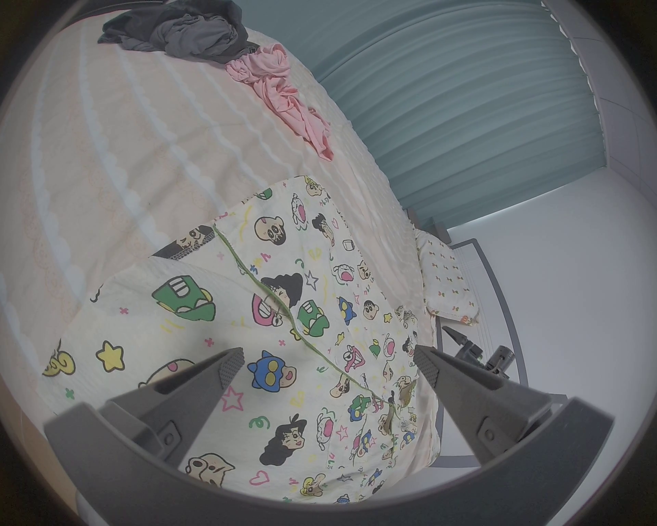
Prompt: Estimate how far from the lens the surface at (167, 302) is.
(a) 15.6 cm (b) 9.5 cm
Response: (b)

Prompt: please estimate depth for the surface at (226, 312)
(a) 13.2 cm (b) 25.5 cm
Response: (a)

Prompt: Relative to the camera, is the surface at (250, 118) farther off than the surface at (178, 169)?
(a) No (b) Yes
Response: (b)

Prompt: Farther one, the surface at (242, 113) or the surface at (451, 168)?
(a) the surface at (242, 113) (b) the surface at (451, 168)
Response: (b)

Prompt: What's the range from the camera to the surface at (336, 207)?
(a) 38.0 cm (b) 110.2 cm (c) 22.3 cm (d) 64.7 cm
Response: (a)

